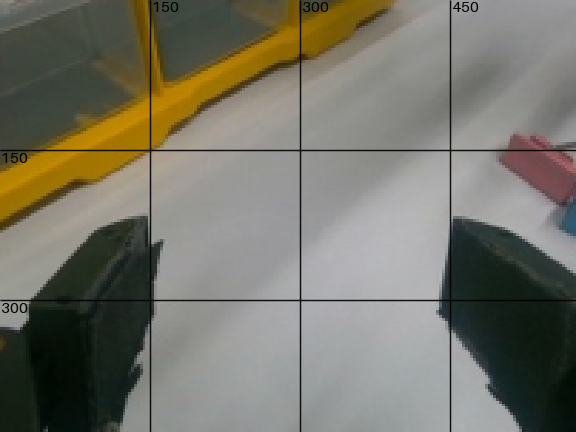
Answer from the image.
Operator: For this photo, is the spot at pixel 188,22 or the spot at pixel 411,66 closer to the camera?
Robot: The spot at pixel 188,22.
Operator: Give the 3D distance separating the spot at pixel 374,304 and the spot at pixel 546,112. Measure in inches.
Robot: Approx. 7.9in.
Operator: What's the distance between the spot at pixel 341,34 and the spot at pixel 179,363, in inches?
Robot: Approx. 11.2in.
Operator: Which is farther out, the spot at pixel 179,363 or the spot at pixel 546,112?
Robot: The spot at pixel 546,112.
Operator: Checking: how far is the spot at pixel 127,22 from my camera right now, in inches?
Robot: Approx. 9.4in.
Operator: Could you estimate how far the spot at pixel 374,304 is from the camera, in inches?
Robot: Approx. 8.4in.
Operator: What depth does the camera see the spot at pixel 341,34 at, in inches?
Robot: Approx. 14.6in.
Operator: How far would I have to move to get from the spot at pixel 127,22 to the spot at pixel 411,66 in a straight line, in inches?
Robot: Approx. 8.2in.
